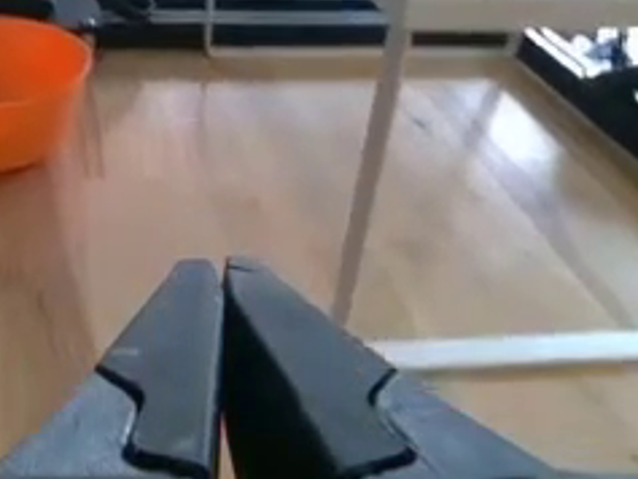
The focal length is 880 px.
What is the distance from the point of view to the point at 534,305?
1.340 ft

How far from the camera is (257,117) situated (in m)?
0.520

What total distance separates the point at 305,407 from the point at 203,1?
22.98 inches

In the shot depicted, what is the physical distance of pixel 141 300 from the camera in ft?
1.203

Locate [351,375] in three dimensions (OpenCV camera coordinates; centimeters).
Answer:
(0.2, 1.1, 7.8)

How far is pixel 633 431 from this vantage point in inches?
13.88

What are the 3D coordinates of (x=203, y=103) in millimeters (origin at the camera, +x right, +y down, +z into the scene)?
(-71, -83, 528)

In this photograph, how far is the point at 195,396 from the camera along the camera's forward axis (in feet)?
0.234

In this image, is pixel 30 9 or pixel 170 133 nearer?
pixel 170 133

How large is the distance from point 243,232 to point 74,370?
12.0 cm

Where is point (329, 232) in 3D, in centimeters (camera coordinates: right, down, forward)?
(0.3, -0.4, 42.9)

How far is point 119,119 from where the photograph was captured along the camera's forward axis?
0.493m

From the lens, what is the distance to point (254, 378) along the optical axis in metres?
0.085

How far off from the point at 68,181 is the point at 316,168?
13.3cm

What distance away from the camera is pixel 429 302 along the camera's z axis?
15.66 inches

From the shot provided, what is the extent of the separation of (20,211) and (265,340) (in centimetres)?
34.9

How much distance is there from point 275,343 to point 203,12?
54.8 cm

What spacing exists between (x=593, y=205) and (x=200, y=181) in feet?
0.667

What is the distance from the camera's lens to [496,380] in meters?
0.363

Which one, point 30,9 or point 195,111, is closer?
point 195,111
